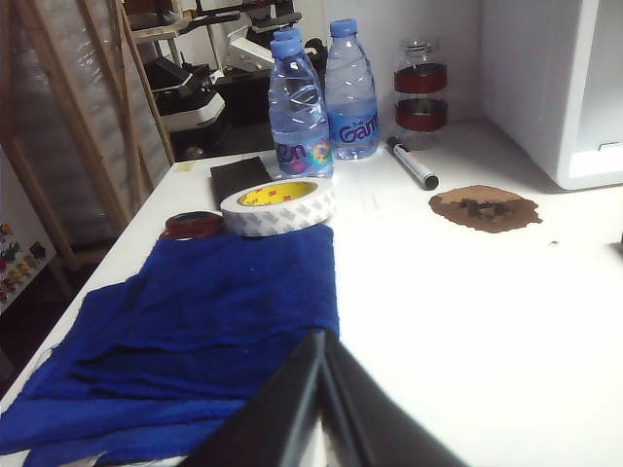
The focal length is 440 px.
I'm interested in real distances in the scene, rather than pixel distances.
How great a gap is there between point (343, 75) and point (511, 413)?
42.4 cm

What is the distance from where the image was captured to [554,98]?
1.388 feet

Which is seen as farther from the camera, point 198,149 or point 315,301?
point 198,149

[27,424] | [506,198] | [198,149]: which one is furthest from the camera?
[198,149]

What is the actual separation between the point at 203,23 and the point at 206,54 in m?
0.247

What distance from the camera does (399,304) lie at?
0.343 m

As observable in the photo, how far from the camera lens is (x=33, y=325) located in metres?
1.645

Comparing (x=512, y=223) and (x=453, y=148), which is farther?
(x=453, y=148)

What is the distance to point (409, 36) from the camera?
0.588m

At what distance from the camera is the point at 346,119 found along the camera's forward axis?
1.852 feet

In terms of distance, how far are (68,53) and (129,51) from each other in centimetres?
52.2

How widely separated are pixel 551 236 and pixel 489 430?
0.196 metres

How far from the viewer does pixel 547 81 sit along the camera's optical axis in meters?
0.433

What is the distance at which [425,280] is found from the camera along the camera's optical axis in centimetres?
35.9

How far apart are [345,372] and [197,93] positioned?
3073mm

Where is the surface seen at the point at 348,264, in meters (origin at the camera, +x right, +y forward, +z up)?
(0.026, 0.395, -0.026)

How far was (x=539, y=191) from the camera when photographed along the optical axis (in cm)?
44.2

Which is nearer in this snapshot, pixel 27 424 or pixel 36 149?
pixel 27 424

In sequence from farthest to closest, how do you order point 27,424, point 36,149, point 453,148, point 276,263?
1. point 36,149
2. point 453,148
3. point 276,263
4. point 27,424

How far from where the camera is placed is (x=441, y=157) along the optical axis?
54.7 centimetres

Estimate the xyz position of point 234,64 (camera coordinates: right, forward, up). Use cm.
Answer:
(-70.6, 363.4, 139.7)

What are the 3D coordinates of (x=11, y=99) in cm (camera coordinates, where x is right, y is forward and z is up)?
(-112.3, 160.6, 49.2)

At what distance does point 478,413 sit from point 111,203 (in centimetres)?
188.9
